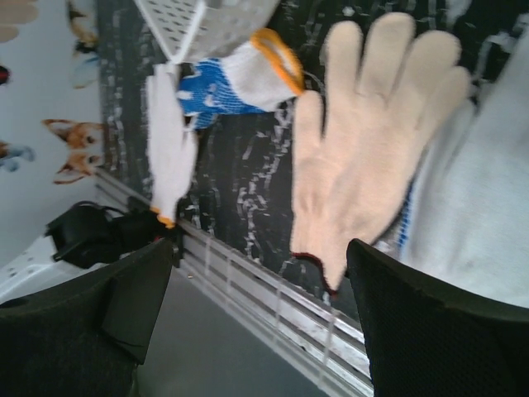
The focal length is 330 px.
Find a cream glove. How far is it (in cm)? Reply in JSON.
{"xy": [372, 158], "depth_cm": 24.9}
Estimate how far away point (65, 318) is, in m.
0.070
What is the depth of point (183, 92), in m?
0.372
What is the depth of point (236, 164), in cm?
38.3
